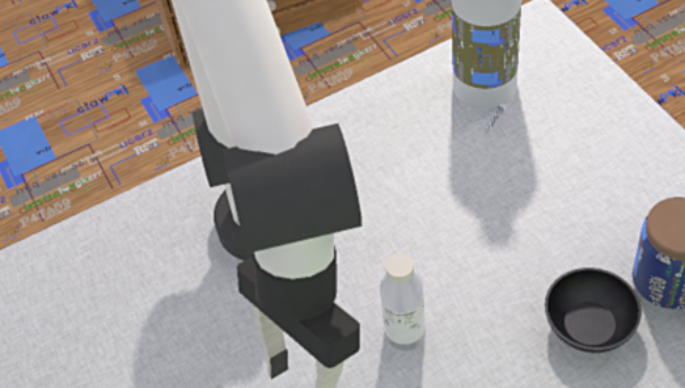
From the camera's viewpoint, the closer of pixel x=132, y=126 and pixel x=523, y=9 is pixel x=523, y=9.
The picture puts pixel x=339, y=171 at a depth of 0.9 m.
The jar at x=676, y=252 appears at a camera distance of 1.2 m.
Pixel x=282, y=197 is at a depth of 0.9 m.
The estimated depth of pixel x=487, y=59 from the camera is 1.4 m.
